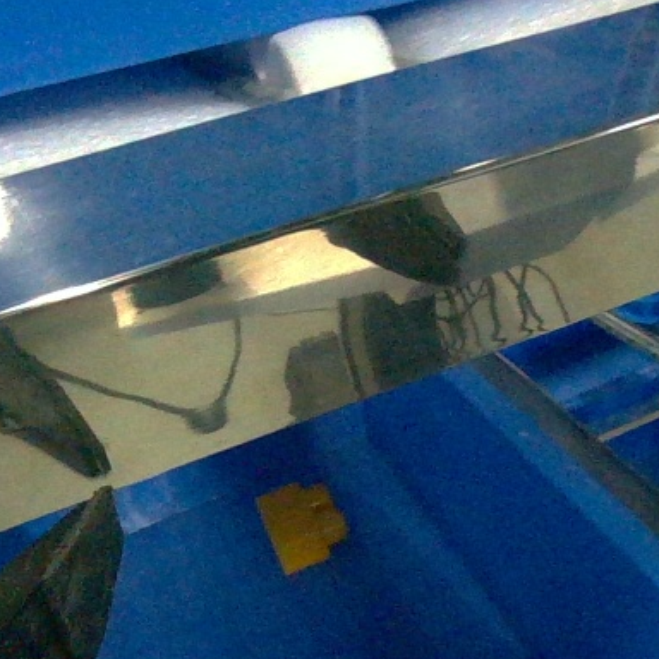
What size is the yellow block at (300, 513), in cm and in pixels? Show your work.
Real size ~ 6.9 cm
Endpoints: (289, 486), (321, 562)
Size in the image = sqrt((321 - 289)**2 + (562 - 486)**2) = 82 px
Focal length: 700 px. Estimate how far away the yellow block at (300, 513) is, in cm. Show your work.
Depth = focal length * real size / size in the image = 700 * 6.9 / 82 = 58.9 cm
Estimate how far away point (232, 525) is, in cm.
59.6
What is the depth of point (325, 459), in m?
0.639
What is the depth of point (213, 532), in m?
0.593
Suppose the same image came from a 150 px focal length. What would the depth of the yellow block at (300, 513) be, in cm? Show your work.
Depth = focal length * real size / size in the image = 150 * 6.9 / 82 = 12.6 cm
